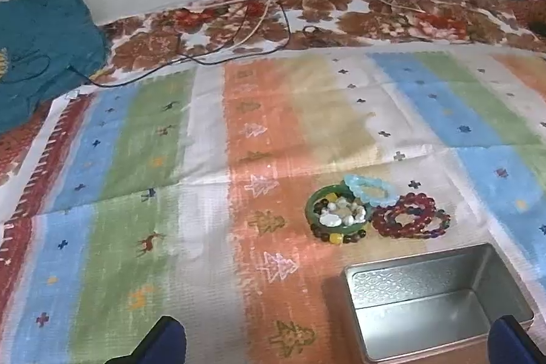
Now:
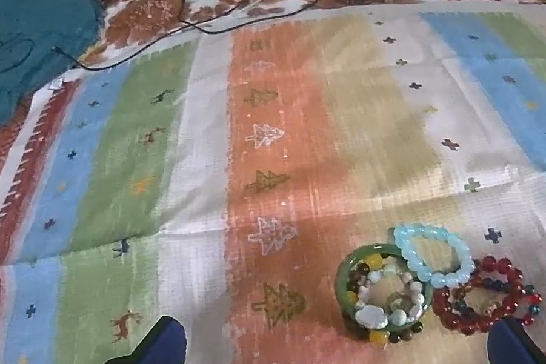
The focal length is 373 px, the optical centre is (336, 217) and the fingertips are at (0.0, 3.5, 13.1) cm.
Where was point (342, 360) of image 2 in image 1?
[311, 253]
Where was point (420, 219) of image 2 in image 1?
[362, 175]
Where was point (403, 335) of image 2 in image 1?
[353, 238]
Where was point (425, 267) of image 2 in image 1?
[366, 196]
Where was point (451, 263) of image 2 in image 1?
[384, 200]
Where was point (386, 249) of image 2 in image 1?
[340, 190]
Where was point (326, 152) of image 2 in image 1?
[297, 140]
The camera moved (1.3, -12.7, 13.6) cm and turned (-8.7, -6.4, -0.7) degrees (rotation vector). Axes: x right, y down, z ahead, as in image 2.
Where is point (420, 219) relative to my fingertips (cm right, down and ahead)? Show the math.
Match in image 1: (362, 175)
Lens distortion: small
With the camera's turn undone = (362, 175) rotated by (8.7, 6.4, 0.7) degrees = (407, 116)
Shift in y = 116 - 219 = -103 px
Pixels from centre = 116 - 217 = -101 px
Depth = (focal length * move down - pixels from centre * move ahead) / shift = (373 * (-12.7) - (-101) * 13.6) / (-103) = (-4737.1 - (-1373.6)) / (-103) = -3363.5 / (-103) = 32.7 cm
Right of the camera = (x - centre x) * depth / focal length = (420 - 336) * 32.7 / 373 = 7.4 cm
Down from the camera = (y - centre y) * depth / focal length = (219 - 217) * 32.7 / 373 = 0.2 cm
Offset = (right, down, depth) - fingertips = (7.4, 0.2, 32.7) - (0.0, 3.5, 13.1) = (7.4, -3.3, 19.6) cm
If I closed now, would that point be between the fingertips? no
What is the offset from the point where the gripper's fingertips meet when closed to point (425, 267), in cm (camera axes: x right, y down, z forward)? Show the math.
Match in image 1: (366, 196)
Lens distortion: small
With the camera's turn undone = (366, 196) rotated by (8.7, 6.4, 0.7) degrees = (410, 138)
Shift in y = 138 - 267 = -129 px
Pixels from centre = 138 - 217 = -79 px
Depth = (focal length * move down - pixels from centre * move ahead) / shift = (373 * (-12.7) - (-79) * 13.6) / (-129) = (-4737.1 - (-1074.4)) / (-129) = -3662.7 / (-129) = 28.4 cm
Right of the camera ≈ 6.9 cm
Down from the camera ≈ 3.9 cm
Offset = (right, down, depth) - fingertips = (6.9, 3.9, 28.4) - (0.0, 3.5, 13.1) = (6.9, 0.4, 15.3) cm
If I closed now, would that point be between the fingertips? no
